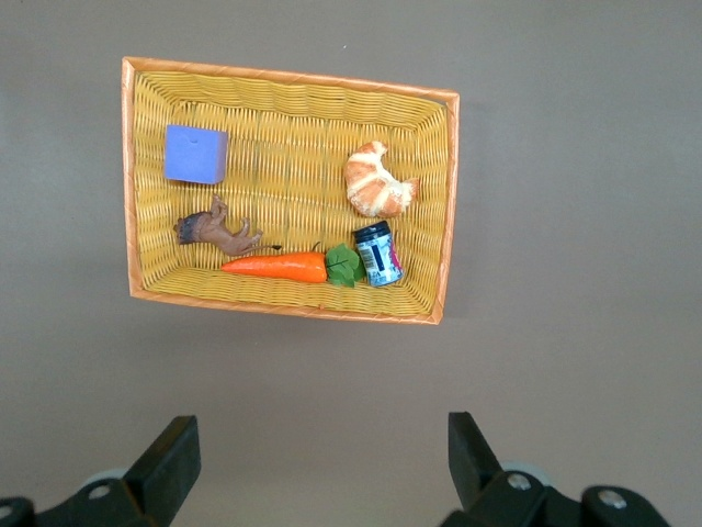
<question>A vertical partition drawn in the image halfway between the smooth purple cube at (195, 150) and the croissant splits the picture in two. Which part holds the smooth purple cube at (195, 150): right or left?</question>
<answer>Left.</answer>
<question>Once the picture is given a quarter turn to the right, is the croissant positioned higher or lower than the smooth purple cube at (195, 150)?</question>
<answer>Lower.</answer>
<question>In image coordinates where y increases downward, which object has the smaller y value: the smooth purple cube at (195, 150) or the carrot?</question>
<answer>The smooth purple cube.</answer>
